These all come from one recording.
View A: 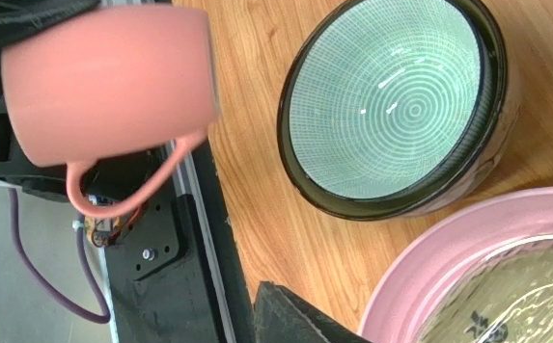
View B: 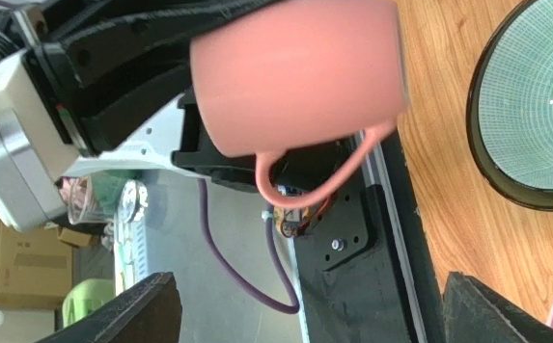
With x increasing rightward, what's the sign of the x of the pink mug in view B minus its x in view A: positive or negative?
positive
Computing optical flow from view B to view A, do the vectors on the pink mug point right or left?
left
